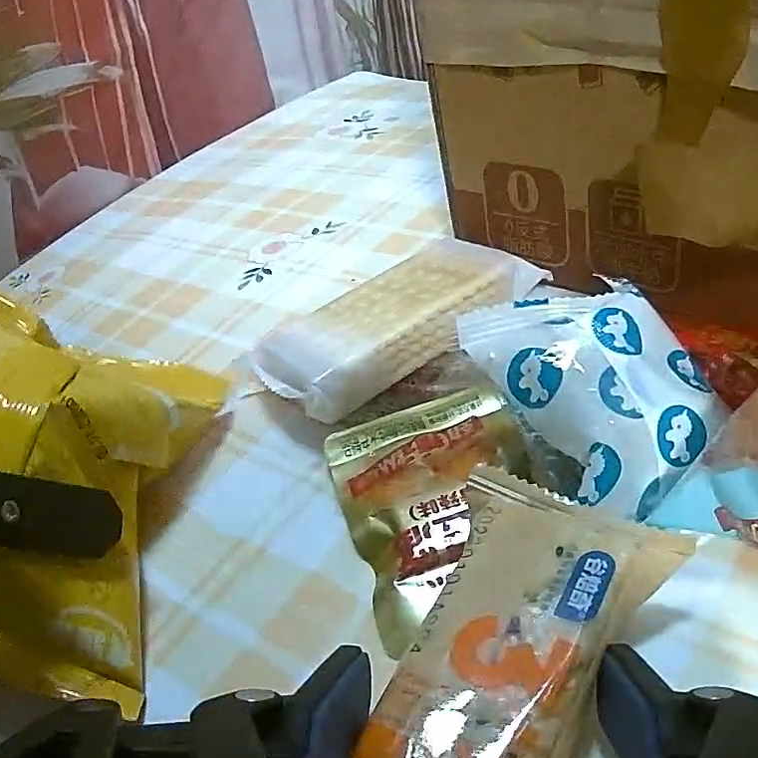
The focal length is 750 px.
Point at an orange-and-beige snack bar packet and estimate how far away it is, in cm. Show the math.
Location: (498, 679)
Opposite edges: (402, 659), (577, 739)
Apparent size = √((577 - 402)² + (739 - 659)²) = 192 px
Physical size ≈ 3.5 cm
Distance = focal length × physical size / apparent size = 750 × 3.5 / 192 = 13.7 cm
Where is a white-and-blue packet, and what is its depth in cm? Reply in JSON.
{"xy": [608, 400], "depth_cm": 18.7}
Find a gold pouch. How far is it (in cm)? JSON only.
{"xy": [418, 500], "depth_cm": 21.0}
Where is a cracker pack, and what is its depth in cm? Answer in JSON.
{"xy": [388, 321], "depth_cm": 25.3}
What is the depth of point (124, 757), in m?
0.080
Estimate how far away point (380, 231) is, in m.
0.354
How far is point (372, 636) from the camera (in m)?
0.191
